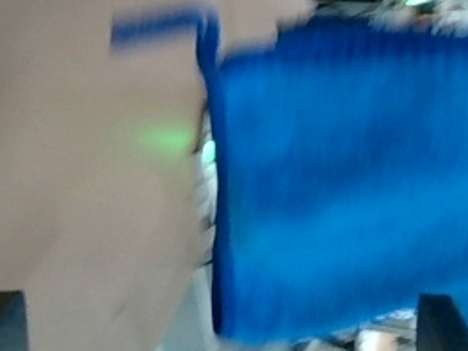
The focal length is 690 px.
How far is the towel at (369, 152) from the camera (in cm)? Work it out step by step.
True size ≈ 9.2 cm
Edge pixels: (369, 24), (371, 322)
Size in pixels = √((371 − 369)² + (322 − 24)²) = 298 px
Distance from the camera = focal length × true size ÷ size in pixels = 690 × 9.2 ÷ 298 = 21.3 cm
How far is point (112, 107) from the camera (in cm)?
83.6
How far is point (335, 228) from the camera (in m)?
0.209
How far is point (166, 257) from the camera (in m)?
1.024
